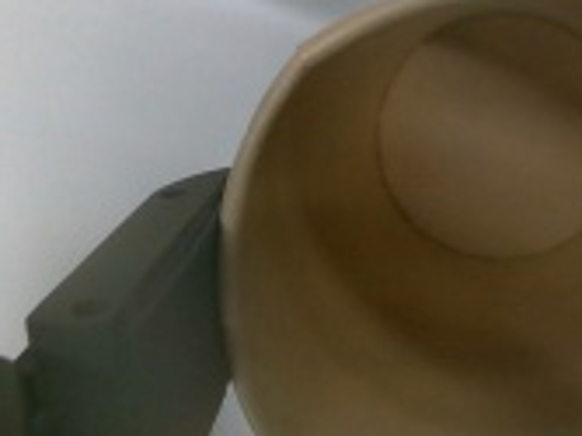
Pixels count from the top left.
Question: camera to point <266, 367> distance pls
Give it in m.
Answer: 0.095 m

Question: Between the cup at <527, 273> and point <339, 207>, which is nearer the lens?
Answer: point <339, 207>

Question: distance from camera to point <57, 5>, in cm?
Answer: 31.3 cm

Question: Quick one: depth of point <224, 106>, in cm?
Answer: 31.6 cm

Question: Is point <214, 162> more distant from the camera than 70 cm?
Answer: no

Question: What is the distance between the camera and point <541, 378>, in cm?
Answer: 13.0 cm

